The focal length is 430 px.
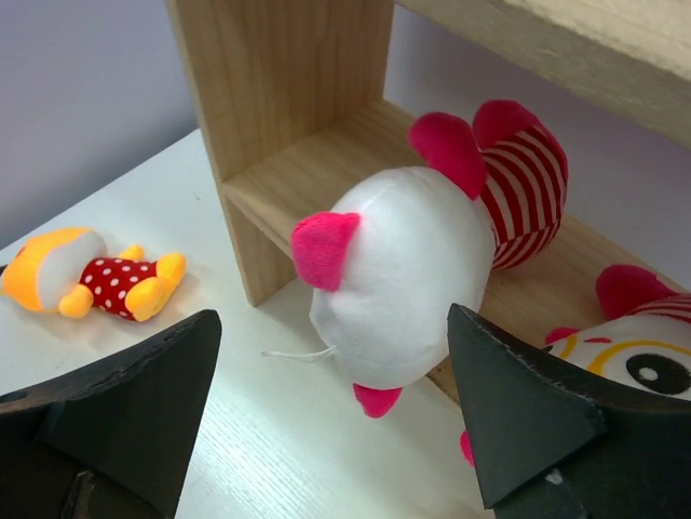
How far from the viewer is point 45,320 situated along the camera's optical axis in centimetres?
50.8

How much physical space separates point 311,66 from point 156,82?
439 millimetres

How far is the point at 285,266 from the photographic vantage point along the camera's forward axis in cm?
51.9

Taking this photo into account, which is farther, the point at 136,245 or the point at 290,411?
the point at 136,245

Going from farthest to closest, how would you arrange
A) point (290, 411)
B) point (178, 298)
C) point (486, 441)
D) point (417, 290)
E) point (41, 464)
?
point (178, 298) → point (290, 411) → point (417, 290) → point (486, 441) → point (41, 464)

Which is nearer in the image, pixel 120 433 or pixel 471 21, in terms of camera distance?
pixel 120 433

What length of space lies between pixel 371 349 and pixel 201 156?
58.8 cm

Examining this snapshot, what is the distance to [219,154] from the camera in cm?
33.9

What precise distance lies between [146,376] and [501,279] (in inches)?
10.64

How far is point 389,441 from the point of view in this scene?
0.45 meters

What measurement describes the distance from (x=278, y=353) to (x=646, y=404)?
459 mm

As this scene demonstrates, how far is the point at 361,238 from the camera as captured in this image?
19.7 cm

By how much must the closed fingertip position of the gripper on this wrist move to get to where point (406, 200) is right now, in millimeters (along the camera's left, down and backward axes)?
(-33, -48, -50)

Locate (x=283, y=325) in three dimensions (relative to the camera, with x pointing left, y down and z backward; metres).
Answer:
(0.078, 0.077, -0.520)

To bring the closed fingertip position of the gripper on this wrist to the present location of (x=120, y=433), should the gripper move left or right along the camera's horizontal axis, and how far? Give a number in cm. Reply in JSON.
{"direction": "left", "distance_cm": 4.0}

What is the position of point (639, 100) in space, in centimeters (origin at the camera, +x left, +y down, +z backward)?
(-7.1, -3.9, -10.2)

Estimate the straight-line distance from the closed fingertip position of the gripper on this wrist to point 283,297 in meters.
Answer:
0.40

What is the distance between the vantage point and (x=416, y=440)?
0.45 metres

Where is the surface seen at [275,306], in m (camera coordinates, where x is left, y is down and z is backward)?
(0.090, 0.055, -0.536)

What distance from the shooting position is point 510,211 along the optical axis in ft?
0.82

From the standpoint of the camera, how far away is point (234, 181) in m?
0.36

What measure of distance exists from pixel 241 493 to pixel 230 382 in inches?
4.51

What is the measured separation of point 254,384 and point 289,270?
142mm

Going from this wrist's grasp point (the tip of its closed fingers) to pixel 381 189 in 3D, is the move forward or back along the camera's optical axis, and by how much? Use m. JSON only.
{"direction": "forward", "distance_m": 0.052}

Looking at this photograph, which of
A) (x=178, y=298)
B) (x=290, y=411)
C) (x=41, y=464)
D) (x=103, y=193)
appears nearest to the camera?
(x=41, y=464)

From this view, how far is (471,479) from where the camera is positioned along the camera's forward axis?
1.403ft

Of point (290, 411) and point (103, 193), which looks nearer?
point (290, 411)
